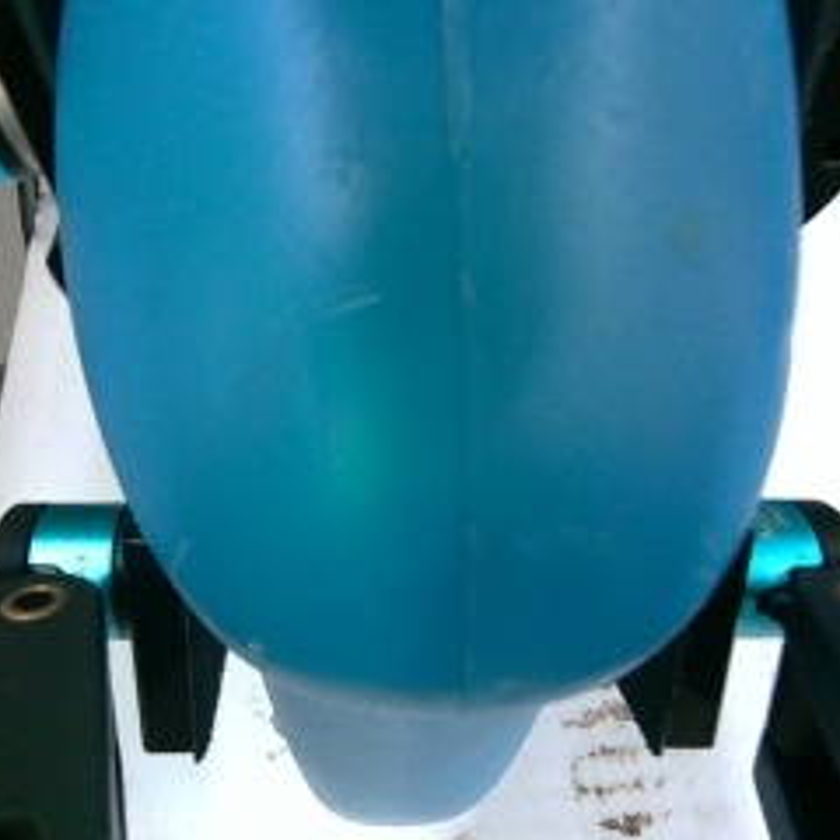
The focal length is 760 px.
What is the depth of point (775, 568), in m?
0.076
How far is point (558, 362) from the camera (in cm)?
4.8
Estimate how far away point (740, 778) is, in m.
0.254
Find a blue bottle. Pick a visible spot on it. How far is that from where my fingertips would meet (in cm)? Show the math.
Where the fingertips would meet: at (380, 478), depth ≈ 11.2 cm
Blue bottle: at (432, 211), depth ≈ 4.4 cm
Ahead = object depth - fingertip depth = 4.4 - 11.2 = -6.8 cm
Right of the fingertips ≈ -0.2 cm
Down from the fingertips ≈ -2.0 cm
Total distance = √(ahead² + right² + down²) = √((-6.8)² + (-0.2)² + (-2.0)²) = 7.1 cm
